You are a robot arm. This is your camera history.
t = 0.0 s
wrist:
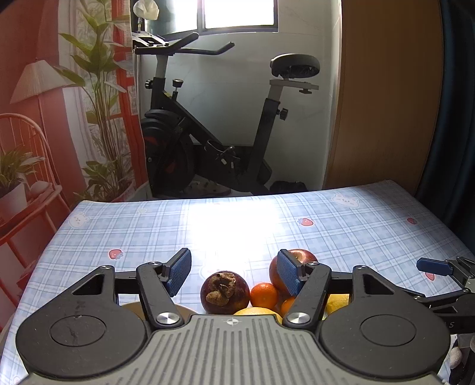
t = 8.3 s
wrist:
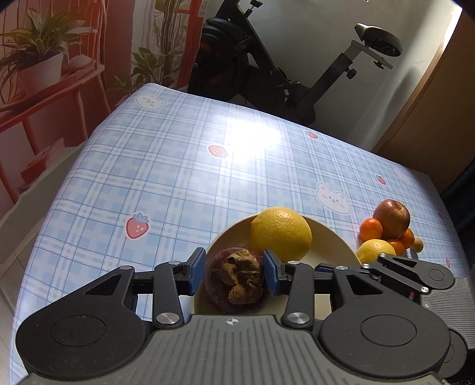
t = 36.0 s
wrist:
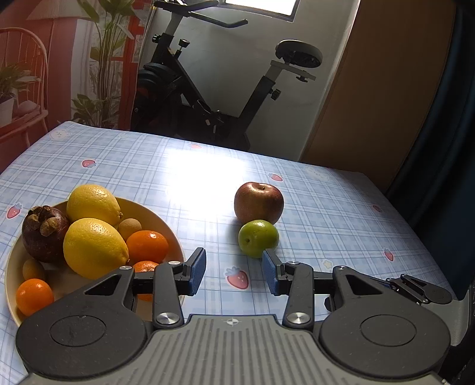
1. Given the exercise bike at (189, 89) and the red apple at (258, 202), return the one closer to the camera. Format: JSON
{"value": "red apple"}
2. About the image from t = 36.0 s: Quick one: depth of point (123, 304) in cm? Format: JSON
{"value_cm": 6.4}
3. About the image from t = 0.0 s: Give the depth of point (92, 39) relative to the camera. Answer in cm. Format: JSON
{"value_cm": 57.0}
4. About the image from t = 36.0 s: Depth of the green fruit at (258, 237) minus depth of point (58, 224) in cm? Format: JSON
{"value_cm": 8.2}
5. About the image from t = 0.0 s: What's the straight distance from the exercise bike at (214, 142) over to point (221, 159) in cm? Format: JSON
{"value_cm": 9.4}
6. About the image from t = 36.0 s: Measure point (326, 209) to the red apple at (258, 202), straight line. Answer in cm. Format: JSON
{"value_cm": 18.7}
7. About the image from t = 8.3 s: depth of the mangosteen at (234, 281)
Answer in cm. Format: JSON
{"value_cm": 13.8}
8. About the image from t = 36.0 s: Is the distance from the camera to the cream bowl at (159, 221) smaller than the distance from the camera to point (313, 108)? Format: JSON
{"value": true}
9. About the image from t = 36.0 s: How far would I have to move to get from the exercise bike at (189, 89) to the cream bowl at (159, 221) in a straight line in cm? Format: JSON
{"value_cm": 94.2}
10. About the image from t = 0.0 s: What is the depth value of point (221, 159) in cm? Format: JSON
{"value_cm": 85.4}
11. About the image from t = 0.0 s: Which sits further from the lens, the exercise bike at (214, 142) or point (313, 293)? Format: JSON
{"value": "exercise bike at (214, 142)"}
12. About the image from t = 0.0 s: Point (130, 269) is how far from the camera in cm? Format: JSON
{"value_cm": 31.7}
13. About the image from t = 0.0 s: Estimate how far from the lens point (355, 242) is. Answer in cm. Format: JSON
{"value_cm": 35.6}
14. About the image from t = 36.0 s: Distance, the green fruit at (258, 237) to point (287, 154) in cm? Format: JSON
{"value_cm": 116.5}
